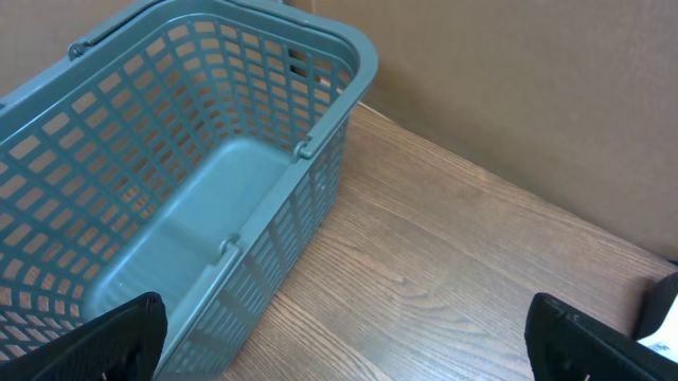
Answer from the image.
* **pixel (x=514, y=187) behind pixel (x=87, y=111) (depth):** 8.3 inches.
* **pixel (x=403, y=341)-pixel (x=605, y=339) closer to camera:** Pixel (x=605, y=339).
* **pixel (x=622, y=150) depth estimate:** 18.3 inches.
